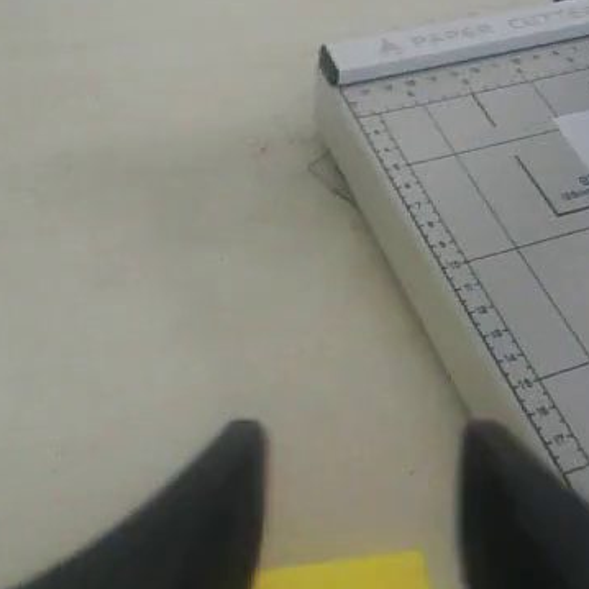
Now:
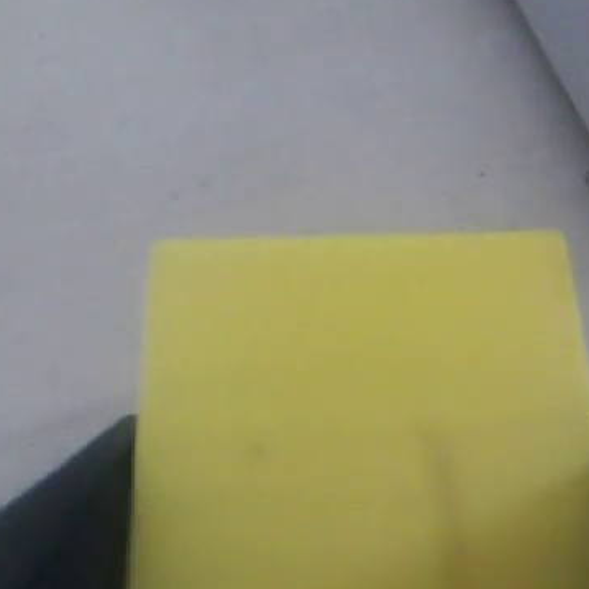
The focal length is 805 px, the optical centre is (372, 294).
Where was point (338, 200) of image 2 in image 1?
[308, 500]
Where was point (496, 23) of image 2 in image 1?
[418, 355]
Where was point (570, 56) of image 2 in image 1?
[467, 388]
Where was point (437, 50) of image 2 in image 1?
[377, 377]
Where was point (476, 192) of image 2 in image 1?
[407, 489]
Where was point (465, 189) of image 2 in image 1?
[398, 487]
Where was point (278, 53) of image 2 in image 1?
[263, 385]
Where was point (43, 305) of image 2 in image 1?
out of view
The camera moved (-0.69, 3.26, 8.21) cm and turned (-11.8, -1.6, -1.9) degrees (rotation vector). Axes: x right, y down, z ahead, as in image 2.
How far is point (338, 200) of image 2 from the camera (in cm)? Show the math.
Same point in image 1: (308, 500)
Lens distortion: small
Without the rotation = (308, 500) rotated by (11.8, 1.6, 1.9) degrees = (328, 328)
Shift in y = 328 − 200 = 128 px
Pixels from centre = 328 − 294 = 34 px
Depth = (focal length × move down − pixels from centre × move ahead) / shift = (805 × 3.26 − 34 × 8.21) / 128 = (2624.3 − 279.14) / 128 = 2345.16 / 128 = 18.3 cm
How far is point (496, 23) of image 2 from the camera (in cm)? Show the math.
Same point in image 1: (418, 355)
Lens distortion: small
Without the rotation = (418, 355) rotated by (11.8, 1.6, 1.9) degrees = (442, 190)
Shift in y = 190 − 23 = 167 px
Pixels from centre = 190 − 294 = -104 px
Depth = (focal length × move down − pixels from centre × move ahead) / shift = (805 × 3.26 − (-104) × 8.21) / 167 = (2624.3 − (-853.84)) / 167 = 3478.14 / 167 = 20.8 cm
